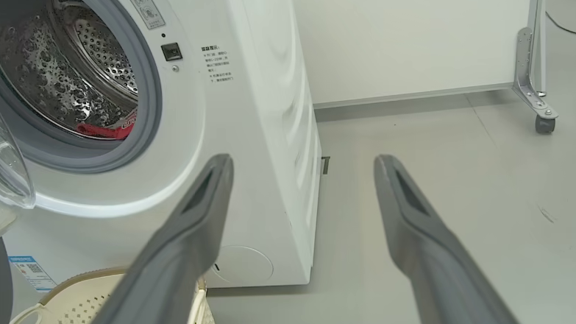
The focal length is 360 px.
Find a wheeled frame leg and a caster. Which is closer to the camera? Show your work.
Wheeled frame leg: pixel (522, 87), depth ≈ 99.5 cm
Caster: pixel (542, 124), depth ≈ 89.9 cm
Depths: 89.9 < 99.5
Answer: caster
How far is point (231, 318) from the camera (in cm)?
64.9
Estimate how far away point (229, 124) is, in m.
0.47
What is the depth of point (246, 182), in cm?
52.2
